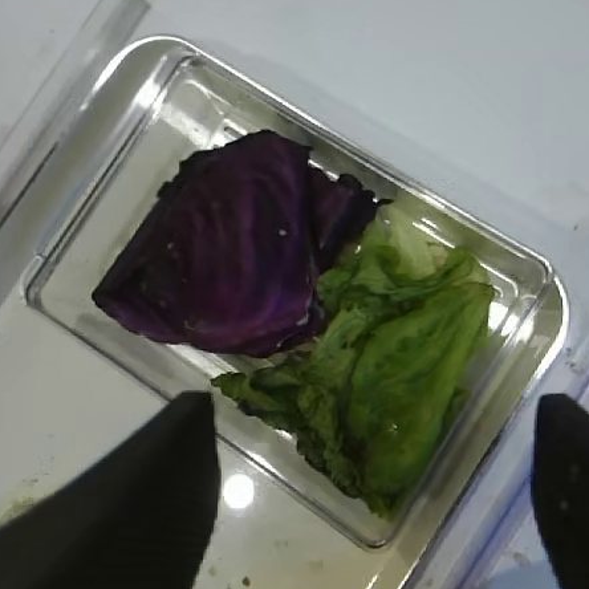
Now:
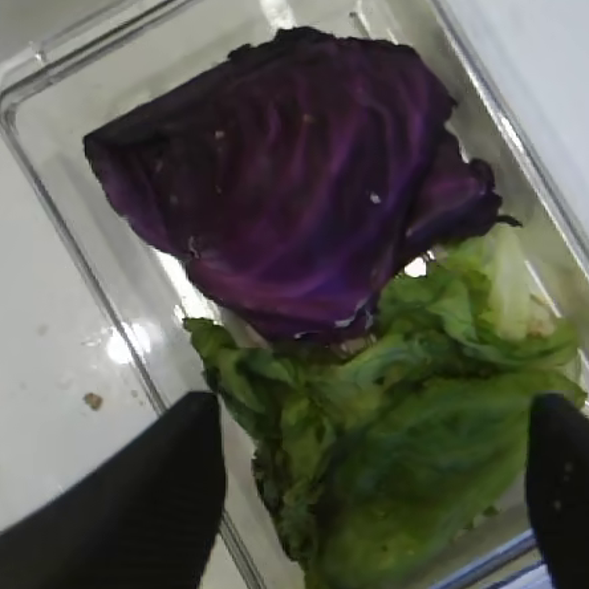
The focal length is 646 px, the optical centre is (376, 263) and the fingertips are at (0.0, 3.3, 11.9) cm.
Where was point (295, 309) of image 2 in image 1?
[267, 328]
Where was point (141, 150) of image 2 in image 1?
[129, 284]
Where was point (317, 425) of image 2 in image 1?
[321, 397]
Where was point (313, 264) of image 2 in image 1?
[265, 293]
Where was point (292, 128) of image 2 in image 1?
[210, 216]
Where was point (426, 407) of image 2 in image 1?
[380, 346]
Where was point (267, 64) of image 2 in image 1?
[182, 187]
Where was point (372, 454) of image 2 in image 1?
[361, 394]
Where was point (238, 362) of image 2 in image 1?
[251, 383]
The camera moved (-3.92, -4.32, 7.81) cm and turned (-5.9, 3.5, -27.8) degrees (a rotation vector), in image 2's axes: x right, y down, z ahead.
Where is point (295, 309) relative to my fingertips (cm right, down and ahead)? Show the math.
In image 1: (267, 328)
Lens distortion: small
Without the rotation = (267, 328) rotated by (5.9, -3.5, 27.8) degrees = (225, 196)
Parallax in y = 196 - 309 = -113 px
Pixels from centre = 196 - 263 = -67 px
Depth = (focal length · move down - pixels from centre · move ahead) / parallax = (646 · (-4.32) - (-67) · 7.81) / (-113) = (-2790.72 - (-523.27)) / (-113) = -2267.45 / (-113) = 20.1 cm
Right of the camera = (x - centre x) · depth / focal length = (295 - 376) · 20.1 / 646 = -2.5 cm
Down from the camera = (y - centre y) · depth / focal length = (309 - 263) · 20.1 / 646 = 1.4 cm
From the fingertips = (right, down, depth) - fingertips = (-2.5, 1.4, 20.1) - (0.0, 3.3, 11.9) = (-2.5, -1.9, 8.2) cm
Is that point where the fingertips would close? no
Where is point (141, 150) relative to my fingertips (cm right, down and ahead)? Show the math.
In image 1: (129, 284)
Lens distortion: small
Without the rotation = (129, 284) rotated by (5.9, -3.5, 27.8) degrees = (117, 88)
Parallax in y = 88 - 150 = -62 px
Pixels from centre = 88 - 263 = -175 px
Depth = (focal length · move down - pixels from centre · move ahead) / parallax = (646 · (-4.32) - (-175) · 7.81) / (-62) = (-2790.72 - (-1366.75)) / (-62) = -1423.97 / (-62) = 23.0 cm
Right of the camera = (x - centre x) · depth / focal length = (141 - 376) · 23.0 / 646 = -8.4 cm
Down from the camera = (y - centre y) · depth / focal length = (150 - 263) · 23.0 / 646 = -4.0 cm
From the fingertips = (right, down, depth) - fingertips = (-8.4, -4.0, 23.0) - (0.0, 3.3, 11.9) = (-8.4, -7.3, 11.1) cm
Is that point where the fingertips would close? no
